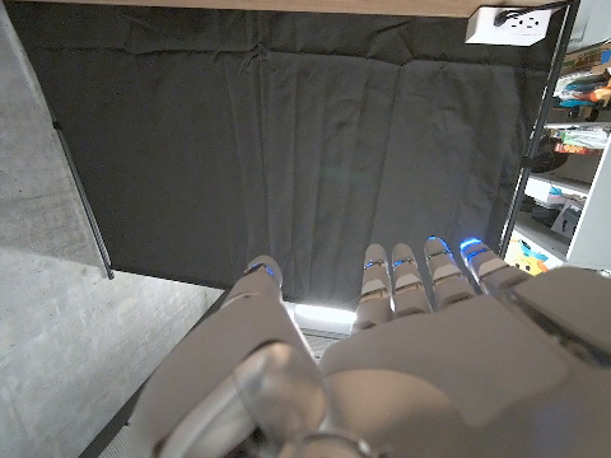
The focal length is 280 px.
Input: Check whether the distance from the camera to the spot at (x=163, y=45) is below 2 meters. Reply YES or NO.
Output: YES
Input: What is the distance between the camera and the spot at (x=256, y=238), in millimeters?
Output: 1058
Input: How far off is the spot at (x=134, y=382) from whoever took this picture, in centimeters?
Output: 154.0
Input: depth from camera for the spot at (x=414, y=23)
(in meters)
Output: 0.699
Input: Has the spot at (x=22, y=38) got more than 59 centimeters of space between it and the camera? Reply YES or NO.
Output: YES
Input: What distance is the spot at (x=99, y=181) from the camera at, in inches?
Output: 45.3
